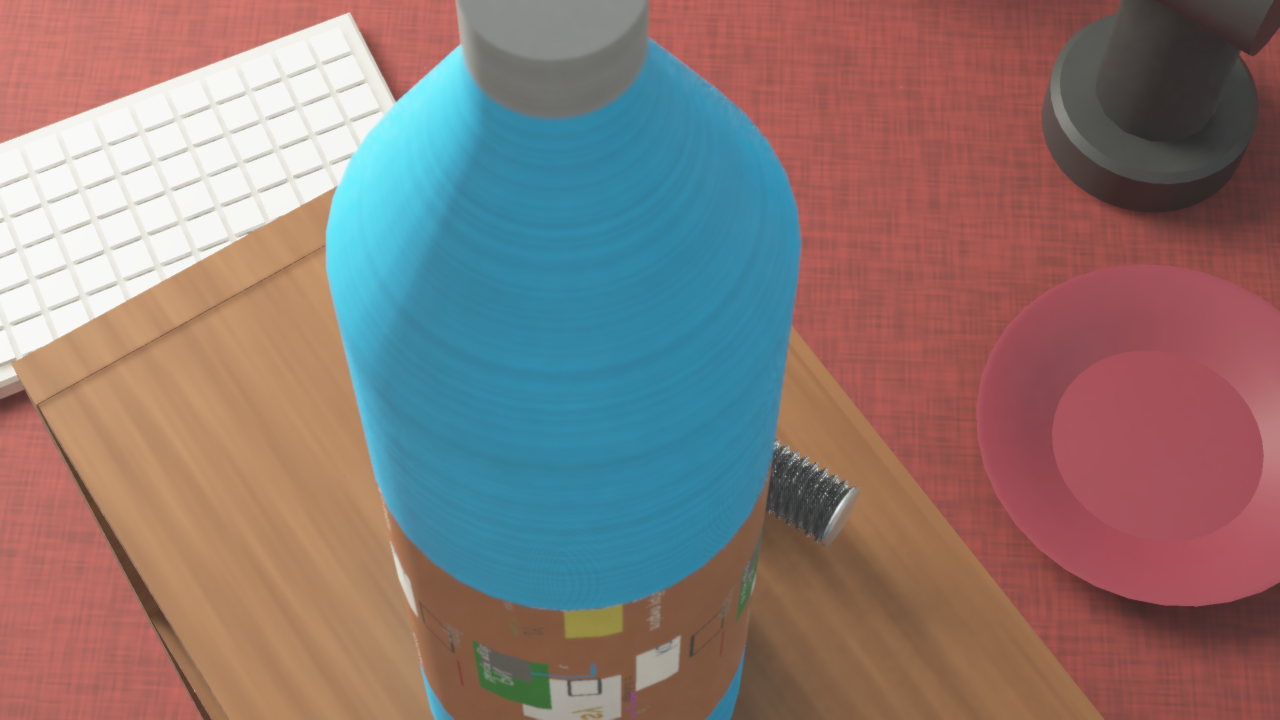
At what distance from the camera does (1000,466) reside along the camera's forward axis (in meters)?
1.03

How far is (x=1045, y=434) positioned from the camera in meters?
1.05

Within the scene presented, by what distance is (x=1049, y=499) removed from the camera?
1.03 meters

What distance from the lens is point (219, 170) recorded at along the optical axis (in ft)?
3.62

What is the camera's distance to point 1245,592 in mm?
998

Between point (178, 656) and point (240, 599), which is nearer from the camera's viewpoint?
point (240, 599)

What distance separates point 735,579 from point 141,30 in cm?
75.1

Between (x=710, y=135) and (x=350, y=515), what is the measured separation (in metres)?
0.28

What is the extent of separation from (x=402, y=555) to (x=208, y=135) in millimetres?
659

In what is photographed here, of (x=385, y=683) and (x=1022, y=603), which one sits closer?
(x=385, y=683)

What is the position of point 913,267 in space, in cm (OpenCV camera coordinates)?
(13.5, -4.6, 109.7)

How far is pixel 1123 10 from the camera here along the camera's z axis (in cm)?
104.2

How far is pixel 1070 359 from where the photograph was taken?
1066mm

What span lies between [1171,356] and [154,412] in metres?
0.58

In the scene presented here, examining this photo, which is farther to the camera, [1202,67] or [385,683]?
[1202,67]

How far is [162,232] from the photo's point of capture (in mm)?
1084

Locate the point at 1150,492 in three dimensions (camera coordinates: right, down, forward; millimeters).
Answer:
(238, 62, 1039)

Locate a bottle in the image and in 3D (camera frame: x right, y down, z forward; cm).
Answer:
(569, 363), at (-1.2, 0.1, 38.2)
